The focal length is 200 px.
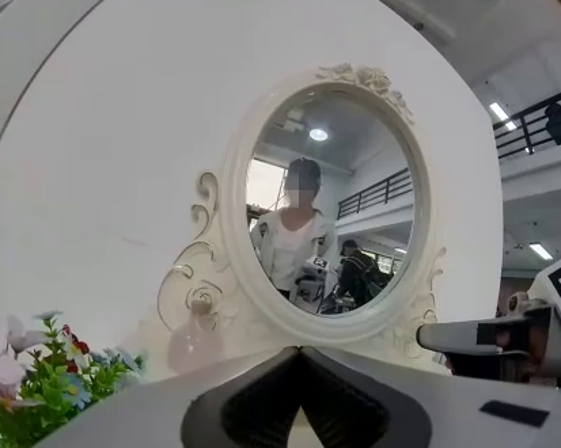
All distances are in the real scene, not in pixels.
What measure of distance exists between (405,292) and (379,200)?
23.5 centimetres

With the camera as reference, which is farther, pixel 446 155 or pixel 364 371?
pixel 446 155

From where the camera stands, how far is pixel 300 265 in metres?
0.41

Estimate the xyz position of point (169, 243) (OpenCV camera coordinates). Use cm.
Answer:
(-20.0, 3.2, 34.8)

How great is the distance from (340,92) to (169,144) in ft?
1.40

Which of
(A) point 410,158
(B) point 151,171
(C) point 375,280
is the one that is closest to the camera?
(B) point 151,171

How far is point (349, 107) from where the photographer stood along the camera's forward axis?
49.4cm

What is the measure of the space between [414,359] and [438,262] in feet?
0.86

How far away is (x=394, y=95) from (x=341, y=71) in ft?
0.53

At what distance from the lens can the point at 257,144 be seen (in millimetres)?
403

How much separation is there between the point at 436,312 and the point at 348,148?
0.50 meters

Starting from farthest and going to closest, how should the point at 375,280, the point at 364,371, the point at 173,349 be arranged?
the point at 375,280
the point at 173,349
the point at 364,371

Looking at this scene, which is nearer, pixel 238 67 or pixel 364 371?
pixel 364 371

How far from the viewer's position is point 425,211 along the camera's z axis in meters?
0.47

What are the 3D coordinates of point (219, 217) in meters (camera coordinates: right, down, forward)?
(-0.109, -0.012, 0.364)

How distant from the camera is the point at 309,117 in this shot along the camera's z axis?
468 mm

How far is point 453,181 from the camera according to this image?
0.52 m

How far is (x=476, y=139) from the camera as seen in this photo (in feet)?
2.04

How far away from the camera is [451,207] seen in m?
0.50

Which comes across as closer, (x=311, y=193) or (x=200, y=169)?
(x=200, y=169)

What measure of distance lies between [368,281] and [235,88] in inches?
20.92

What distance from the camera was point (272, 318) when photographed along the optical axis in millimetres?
350

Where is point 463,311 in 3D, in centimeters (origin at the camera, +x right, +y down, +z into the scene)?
(57.1, 26.4, 45.9)
